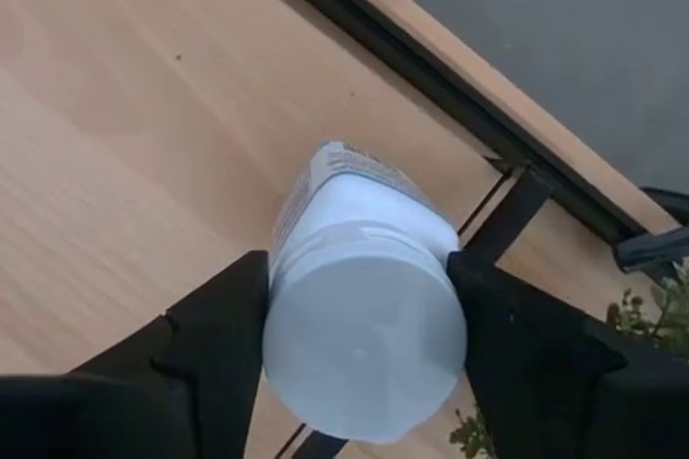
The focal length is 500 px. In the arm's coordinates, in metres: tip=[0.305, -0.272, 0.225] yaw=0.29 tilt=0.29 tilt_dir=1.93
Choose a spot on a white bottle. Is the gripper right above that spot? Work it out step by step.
White bottle: pixel (366, 329)
Where the gripper would land: (363, 268)
Gap right in the image ≈ -0.001 m
Gap up in the image ≈ -0.006 m
Image right, in the arm's axes = (cos(yaw), sin(yaw)) = (cos(0.29), sin(0.29)) = (0.958, 0.286)
Image up, in the arm's axes = (-sin(yaw), cos(yaw)) = (-0.286, 0.958)
Move = gap right · image right + gap up · image up = -0.001 · (0.958, 0.286) + (-0.006) · (-0.286, 0.958) = (0.001, -0.006) m
Goal = tip + move = (0.305, -0.272) + (0.001, -0.006) = (0.306, -0.278) m
Distance to move = √(0.001² + (-0.006)²) = 0.006 m
Lined up (within 0.02 m)? 0.006 < 0.02, so yes
